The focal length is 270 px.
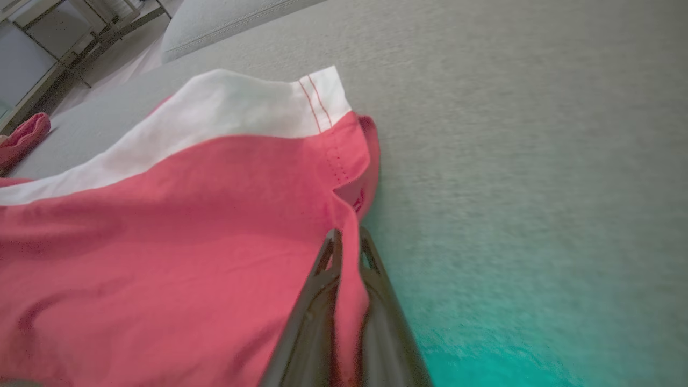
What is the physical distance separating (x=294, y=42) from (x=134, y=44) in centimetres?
243.5

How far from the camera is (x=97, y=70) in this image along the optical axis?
1834 mm

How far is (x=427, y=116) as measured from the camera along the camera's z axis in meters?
0.129

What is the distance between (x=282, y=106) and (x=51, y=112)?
2683mm

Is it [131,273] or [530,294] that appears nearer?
[530,294]

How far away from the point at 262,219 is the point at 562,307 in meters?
0.113

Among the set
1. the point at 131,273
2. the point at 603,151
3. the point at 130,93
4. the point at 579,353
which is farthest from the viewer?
the point at 130,93

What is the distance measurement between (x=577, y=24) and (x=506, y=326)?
0.161m

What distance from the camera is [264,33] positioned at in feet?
0.816

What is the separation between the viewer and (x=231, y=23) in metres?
0.437

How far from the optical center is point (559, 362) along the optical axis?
75 millimetres

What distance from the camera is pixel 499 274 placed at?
0.090 m

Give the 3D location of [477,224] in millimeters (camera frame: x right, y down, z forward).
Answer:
(50, 4, 100)

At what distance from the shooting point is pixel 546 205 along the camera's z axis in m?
0.095

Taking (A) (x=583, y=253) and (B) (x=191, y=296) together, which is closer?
(A) (x=583, y=253)

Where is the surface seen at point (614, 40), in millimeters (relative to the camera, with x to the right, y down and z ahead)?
(132, -86, 120)

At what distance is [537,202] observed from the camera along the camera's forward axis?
0.316 feet
